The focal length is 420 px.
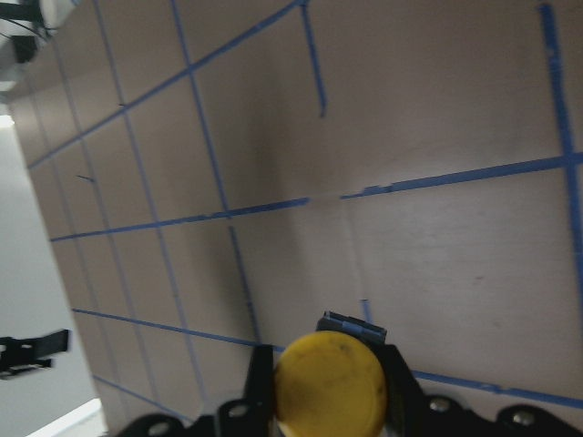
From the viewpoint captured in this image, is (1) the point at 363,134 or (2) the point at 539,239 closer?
(2) the point at 539,239

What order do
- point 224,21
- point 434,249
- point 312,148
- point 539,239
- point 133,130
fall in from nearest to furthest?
point 539,239, point 434,249, point 312,148, point 224,21, point 133,130

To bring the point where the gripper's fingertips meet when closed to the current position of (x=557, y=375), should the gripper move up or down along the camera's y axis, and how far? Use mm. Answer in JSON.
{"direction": "down", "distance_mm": 99}

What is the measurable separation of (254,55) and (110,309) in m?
0.88

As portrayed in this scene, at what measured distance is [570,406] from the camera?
1.371ft

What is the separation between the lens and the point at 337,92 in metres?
0.50

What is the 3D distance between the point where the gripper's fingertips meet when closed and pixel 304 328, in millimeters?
504

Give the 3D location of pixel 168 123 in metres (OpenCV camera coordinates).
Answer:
(-0.220, -0.169, 0.751)

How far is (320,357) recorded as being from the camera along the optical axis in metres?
0.14

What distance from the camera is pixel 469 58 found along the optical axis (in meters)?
0.40

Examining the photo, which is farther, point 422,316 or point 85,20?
point 85,20

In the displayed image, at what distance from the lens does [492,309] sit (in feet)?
1.47

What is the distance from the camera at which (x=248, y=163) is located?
0.64 m

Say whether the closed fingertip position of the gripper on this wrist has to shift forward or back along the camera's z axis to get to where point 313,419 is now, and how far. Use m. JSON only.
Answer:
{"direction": "back", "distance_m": 0.028}

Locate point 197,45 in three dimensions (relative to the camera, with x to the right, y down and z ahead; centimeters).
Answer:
(-14.6, -26.4, 64.4)

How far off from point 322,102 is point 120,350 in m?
1.00

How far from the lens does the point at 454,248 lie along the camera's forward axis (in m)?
0.46

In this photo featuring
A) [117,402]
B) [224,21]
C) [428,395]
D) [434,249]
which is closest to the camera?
[428,395]

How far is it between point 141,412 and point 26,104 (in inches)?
36.92

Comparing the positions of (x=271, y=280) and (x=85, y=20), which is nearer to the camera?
(x=271, y=280)

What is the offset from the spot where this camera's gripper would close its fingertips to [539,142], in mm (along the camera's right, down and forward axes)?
(208, -126, 216)

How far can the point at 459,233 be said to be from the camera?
449mm

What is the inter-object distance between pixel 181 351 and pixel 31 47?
968 millimetres

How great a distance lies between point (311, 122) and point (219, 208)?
25.4 centimetres

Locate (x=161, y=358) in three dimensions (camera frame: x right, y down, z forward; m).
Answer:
(-0.320, 0.340, 1.029)

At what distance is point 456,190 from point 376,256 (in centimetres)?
13.3

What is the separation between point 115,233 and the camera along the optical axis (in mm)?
1020
